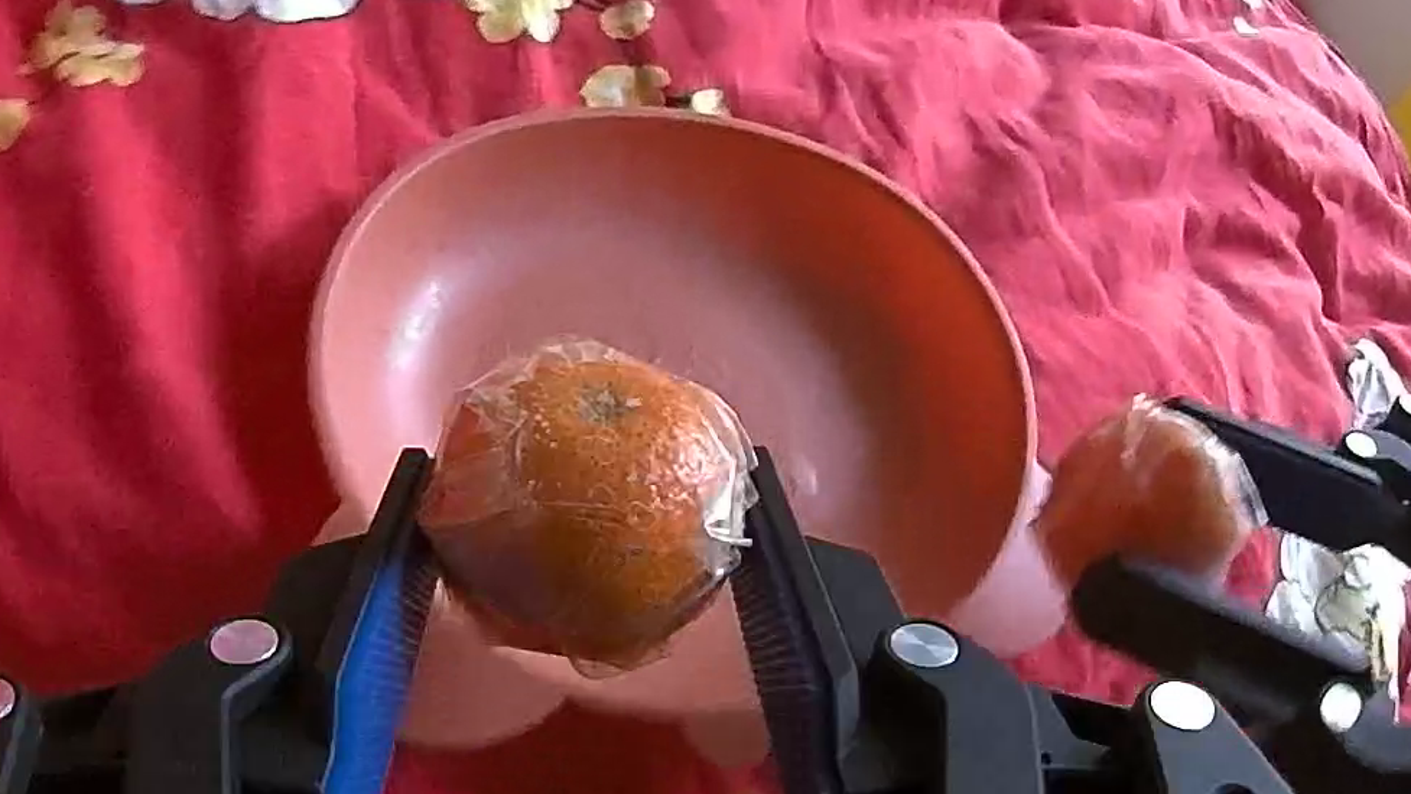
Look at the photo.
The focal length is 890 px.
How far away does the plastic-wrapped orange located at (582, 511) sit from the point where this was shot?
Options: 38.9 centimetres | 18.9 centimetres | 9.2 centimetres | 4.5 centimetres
9.2 centimetres
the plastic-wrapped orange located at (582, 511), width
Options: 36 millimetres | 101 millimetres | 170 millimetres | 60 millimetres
36 millimetres
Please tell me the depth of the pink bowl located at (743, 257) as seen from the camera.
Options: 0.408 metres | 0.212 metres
0.212 metres
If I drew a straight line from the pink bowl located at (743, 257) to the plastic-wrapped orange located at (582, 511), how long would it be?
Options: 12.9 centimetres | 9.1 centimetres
12.9 centimetres
